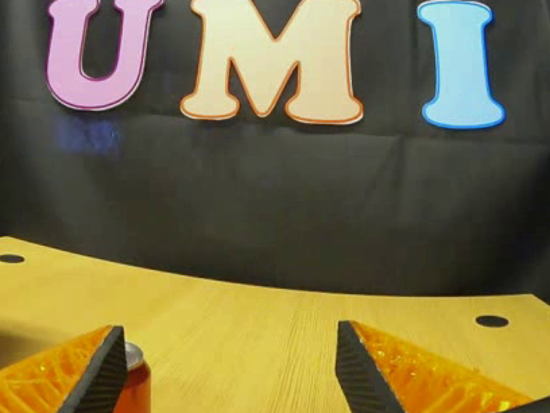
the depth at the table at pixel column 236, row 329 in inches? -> 22.9 inches
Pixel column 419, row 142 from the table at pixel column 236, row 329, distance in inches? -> 18.7 inches
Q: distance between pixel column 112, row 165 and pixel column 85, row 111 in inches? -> 5.7 inches
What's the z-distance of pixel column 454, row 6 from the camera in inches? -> 28.8 inches
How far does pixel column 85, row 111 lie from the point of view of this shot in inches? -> 32.6 inches
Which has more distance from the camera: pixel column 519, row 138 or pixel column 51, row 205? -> pixel column 51, row 205
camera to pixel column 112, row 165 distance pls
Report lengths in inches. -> 32.6 inches
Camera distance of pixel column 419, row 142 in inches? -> 29.7 inches
